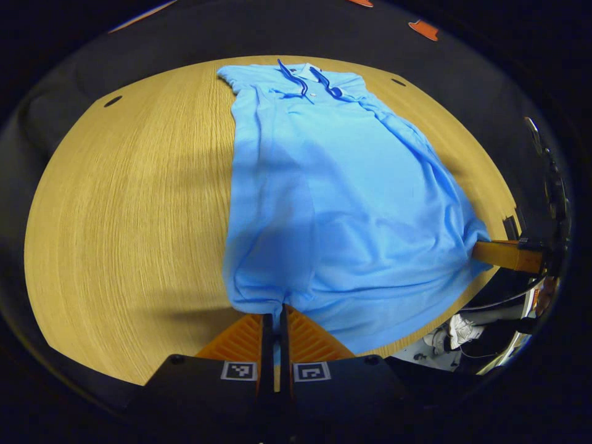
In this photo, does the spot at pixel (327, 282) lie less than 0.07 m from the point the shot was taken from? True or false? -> False
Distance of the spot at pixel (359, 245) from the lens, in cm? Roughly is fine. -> 16 cm
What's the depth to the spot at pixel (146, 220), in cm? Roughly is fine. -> 16 cm
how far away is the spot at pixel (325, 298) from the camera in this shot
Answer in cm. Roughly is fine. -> 15 cm
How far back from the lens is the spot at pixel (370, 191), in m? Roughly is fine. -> 0.19 m
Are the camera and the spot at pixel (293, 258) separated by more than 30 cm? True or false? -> False
